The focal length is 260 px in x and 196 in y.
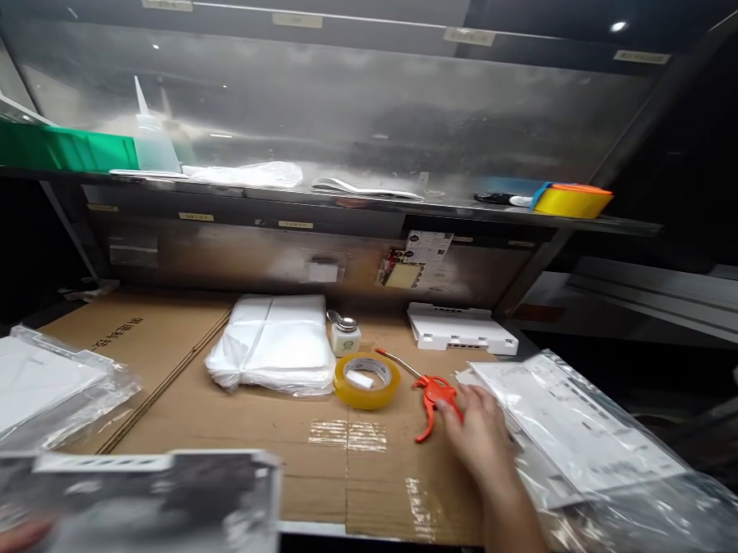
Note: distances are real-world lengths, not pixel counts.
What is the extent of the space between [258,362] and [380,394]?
0.727 feet

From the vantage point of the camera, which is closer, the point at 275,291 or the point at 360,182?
the point at 360,182

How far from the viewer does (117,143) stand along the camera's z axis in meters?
0.393

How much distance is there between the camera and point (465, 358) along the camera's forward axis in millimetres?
594

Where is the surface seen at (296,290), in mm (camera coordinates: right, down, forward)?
(-209, 54, 716)

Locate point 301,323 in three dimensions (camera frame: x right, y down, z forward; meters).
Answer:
(-0.149, 0.136, 0.547)

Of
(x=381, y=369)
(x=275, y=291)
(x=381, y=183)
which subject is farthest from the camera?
(x=275, y=291)

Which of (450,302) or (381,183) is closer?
(381,183)

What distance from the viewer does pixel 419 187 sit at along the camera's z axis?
1.803 ft

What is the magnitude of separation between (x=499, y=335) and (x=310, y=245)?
2.226ft

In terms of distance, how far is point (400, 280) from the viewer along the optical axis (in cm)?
67.5

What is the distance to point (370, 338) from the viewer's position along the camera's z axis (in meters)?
0.602

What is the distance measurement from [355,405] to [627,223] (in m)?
0.610

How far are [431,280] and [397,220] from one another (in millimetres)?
226

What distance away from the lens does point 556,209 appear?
47.0 centimetres

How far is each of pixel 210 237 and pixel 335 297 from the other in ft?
1.881

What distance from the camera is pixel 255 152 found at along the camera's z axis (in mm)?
473

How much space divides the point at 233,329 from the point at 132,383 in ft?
0.596

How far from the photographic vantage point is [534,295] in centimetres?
86.7

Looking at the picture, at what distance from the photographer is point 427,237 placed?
23.71 inches

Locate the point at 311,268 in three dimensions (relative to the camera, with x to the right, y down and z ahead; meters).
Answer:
(-0.141, -0.026, 0.614)

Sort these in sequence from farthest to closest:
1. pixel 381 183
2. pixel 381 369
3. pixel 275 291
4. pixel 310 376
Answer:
pixel 275 291 > pixel 381 183 > pixel 381 369 > pixel 310 376

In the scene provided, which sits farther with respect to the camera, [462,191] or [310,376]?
[462,191]
